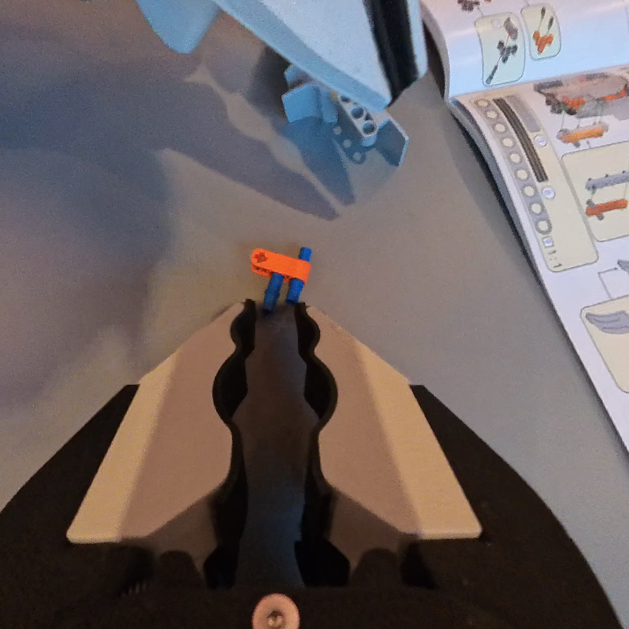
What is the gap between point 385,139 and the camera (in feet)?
0.602

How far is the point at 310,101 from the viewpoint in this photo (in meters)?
0.183

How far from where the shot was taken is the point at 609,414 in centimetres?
16.2

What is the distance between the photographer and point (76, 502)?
0.063 m

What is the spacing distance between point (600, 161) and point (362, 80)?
0.161 m

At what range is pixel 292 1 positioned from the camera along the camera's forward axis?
7.9 cm

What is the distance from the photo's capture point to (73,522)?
0.060m

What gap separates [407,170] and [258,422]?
130 millimetres

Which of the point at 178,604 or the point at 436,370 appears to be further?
the point at 436,370

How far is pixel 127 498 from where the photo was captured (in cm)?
6.5

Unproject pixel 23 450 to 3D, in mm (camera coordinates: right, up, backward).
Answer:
(-99, -46, -126)

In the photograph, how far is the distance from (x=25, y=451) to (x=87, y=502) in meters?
0.087

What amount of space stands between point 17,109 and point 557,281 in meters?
0.244

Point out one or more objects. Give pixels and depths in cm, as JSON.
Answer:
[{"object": "grey table", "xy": [63, 224], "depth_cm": 15.8}]

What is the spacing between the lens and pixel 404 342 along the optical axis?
161 mm

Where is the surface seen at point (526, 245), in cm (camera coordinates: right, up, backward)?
(8.9, 2.8, -18.1)

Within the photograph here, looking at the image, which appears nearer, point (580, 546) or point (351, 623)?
point (351, 623)
